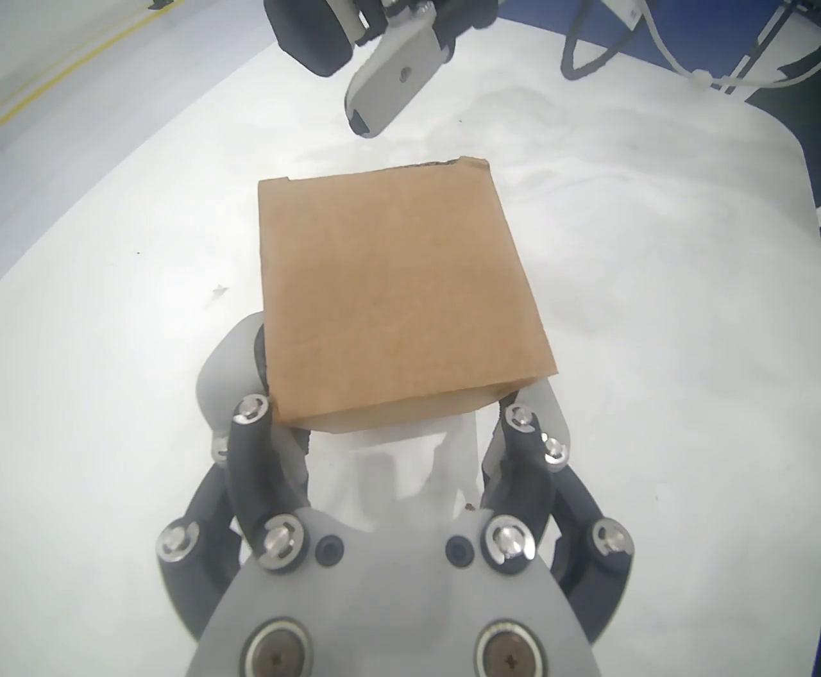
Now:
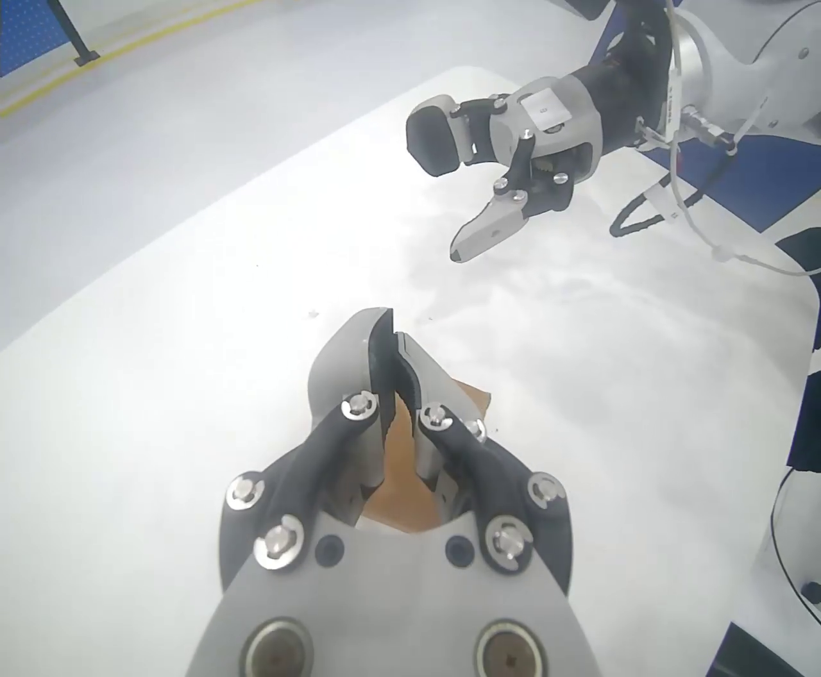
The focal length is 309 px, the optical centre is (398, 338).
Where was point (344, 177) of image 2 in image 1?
[229, 128]
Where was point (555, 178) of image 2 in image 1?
out of view
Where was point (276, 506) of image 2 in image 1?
on the gripper
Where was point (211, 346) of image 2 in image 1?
[92, 368]
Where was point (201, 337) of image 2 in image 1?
[77, 361]
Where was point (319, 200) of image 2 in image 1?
[203, 160]
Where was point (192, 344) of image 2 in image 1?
[69, 373]
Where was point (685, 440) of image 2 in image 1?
[719, 322]
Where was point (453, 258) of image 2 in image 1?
[355, 127]
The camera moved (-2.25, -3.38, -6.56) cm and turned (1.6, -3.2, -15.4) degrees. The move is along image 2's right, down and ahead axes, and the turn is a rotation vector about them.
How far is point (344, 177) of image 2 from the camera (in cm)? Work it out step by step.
In image 1: (229, 128)
Lens distortion: too large to triangulate
Depth ≈ 35.2 cm
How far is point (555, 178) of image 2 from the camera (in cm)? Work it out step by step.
In image 1: out of view, so can't triangulate
Depth ≈ 17.1 cm
